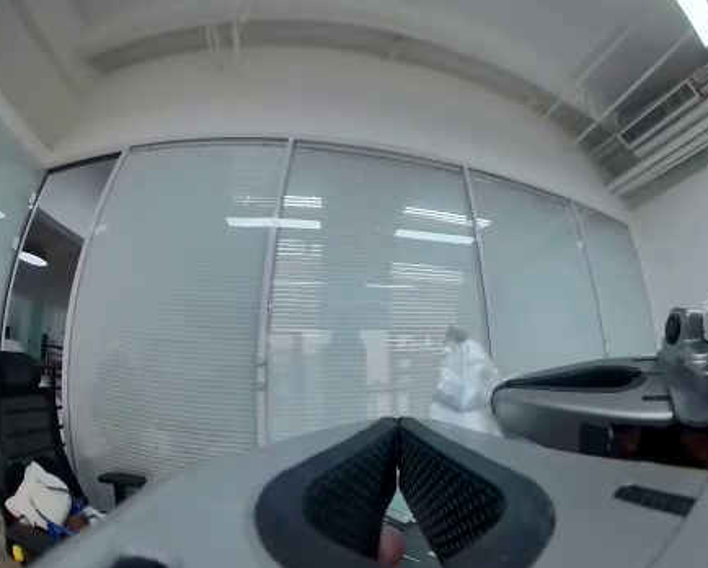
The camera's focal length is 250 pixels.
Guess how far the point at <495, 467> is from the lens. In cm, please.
5.0cm
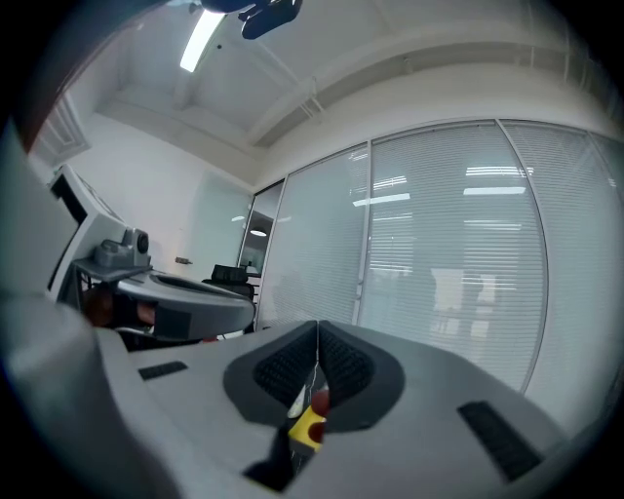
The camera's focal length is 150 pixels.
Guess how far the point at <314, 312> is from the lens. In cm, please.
104.3cm
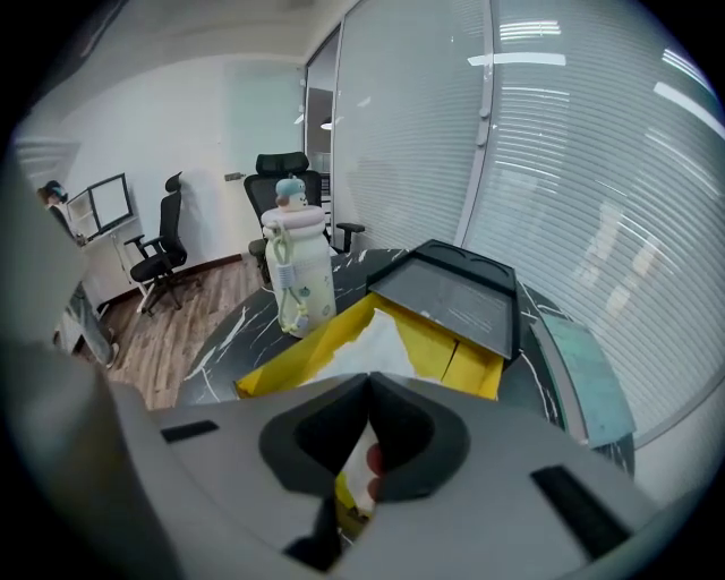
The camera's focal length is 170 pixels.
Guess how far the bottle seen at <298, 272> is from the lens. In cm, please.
16.8cm
